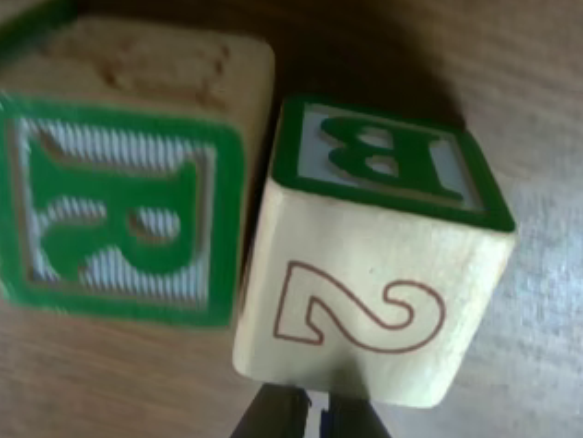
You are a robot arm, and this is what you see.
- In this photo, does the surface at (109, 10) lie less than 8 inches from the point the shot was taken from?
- yes
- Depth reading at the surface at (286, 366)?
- It's 3 inches away.
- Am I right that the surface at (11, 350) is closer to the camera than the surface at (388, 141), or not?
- no
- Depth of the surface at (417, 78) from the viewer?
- The depth is 3 inches.
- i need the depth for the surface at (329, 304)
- Maybe 3 inches.
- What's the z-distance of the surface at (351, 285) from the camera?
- Close to 3 inches.
